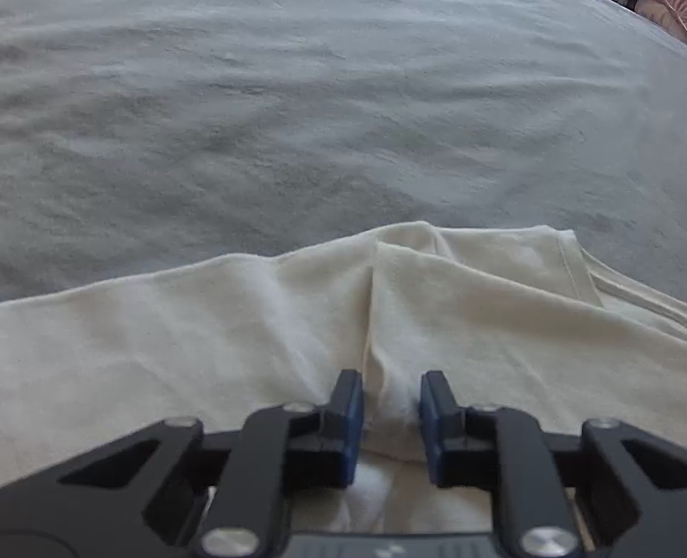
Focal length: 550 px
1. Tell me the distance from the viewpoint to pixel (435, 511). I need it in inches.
Pixel (435, 511) sits about 5.6 in away.
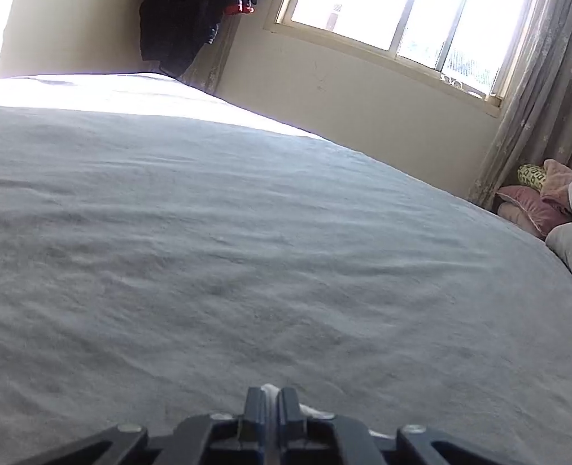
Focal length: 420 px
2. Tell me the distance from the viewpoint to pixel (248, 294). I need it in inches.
Pixel (248, 294) sits about 11.9 in away.
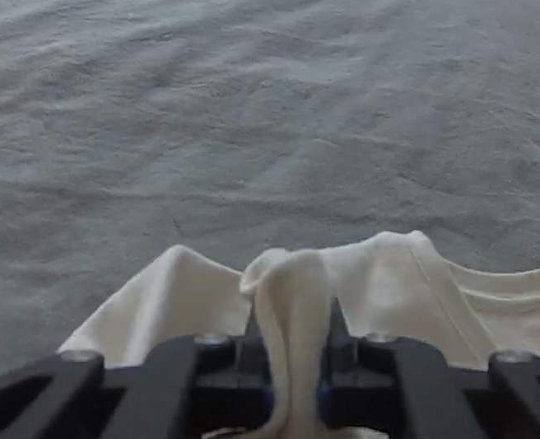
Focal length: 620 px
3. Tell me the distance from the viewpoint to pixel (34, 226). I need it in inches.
Pixel (34, 226) sits about 10.2 in away.
